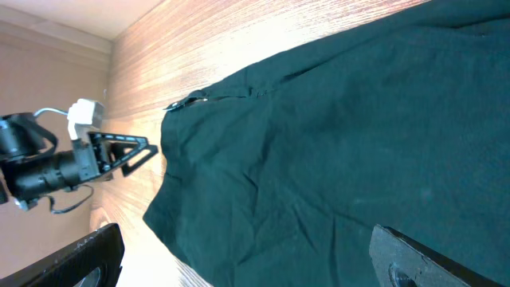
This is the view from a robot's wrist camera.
(1) Along the gripper's pointing direction, how far is the fingertip plane from the black fabric located at [346, 139]?
Solution: 5.6 in or so.
(2) left or right to line up w/ the black fabric located at [346, 139]?
Solution: It's right for the black fabric located at [346, 139].
